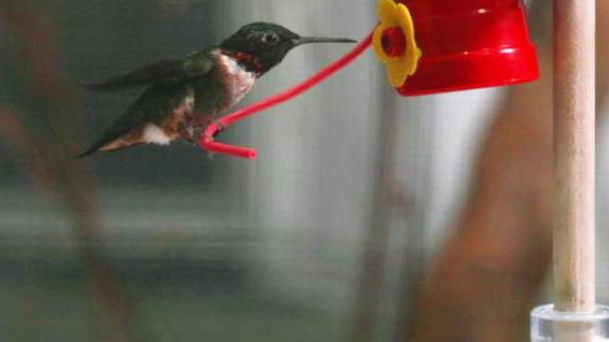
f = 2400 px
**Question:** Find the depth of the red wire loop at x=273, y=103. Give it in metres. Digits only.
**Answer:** 0.752

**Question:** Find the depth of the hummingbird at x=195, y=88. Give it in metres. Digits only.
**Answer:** 0.743

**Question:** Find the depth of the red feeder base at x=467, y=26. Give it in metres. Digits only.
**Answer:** 0.718

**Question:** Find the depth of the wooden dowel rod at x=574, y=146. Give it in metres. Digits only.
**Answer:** 0.742

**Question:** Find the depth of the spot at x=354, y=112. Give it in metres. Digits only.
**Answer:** 0.898

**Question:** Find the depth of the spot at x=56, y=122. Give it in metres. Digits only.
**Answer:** 0.887

